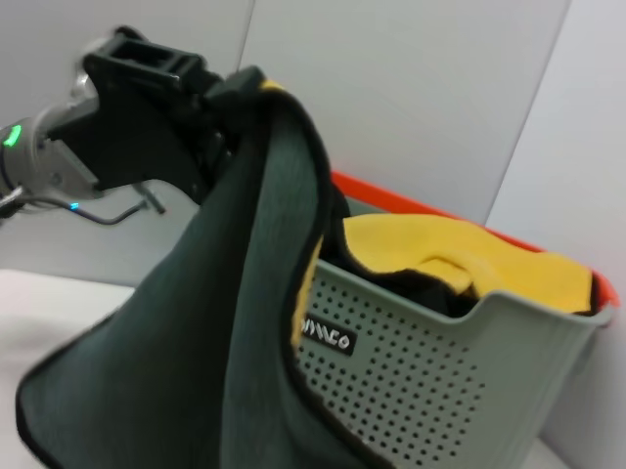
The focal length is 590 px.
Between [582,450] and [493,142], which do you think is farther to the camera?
[493,142]

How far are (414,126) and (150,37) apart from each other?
1.074 feet

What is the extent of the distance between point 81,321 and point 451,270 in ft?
1.19

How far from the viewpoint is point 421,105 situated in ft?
2.42

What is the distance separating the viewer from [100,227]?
662 mm

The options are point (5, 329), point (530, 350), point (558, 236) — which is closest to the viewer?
point (530, 350)

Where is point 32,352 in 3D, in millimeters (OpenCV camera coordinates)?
(-252, 102, 526)

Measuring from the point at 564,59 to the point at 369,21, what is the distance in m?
0.26

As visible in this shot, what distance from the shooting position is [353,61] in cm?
69.1

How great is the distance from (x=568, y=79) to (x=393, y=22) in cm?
22.9

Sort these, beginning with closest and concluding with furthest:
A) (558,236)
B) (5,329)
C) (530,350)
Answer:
(530,350), (5,329), (558,236)

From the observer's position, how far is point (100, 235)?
666 mm

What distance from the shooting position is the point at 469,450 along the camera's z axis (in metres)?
0.45

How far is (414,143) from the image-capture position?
2.471 feet

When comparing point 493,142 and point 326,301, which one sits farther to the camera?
point 493,142

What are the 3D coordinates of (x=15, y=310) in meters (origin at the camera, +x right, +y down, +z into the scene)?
(-0.294, 0.071, 0.578)

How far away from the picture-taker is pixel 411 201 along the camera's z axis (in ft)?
2.31

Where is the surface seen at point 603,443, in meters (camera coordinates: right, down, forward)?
(0.281, 0.206, 0.593)

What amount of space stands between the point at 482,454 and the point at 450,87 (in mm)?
454

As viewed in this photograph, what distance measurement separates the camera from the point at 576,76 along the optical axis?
2.354 ft

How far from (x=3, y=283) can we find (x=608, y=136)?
0.66 metres

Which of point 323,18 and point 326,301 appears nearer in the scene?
point 326,301

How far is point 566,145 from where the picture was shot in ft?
2.33
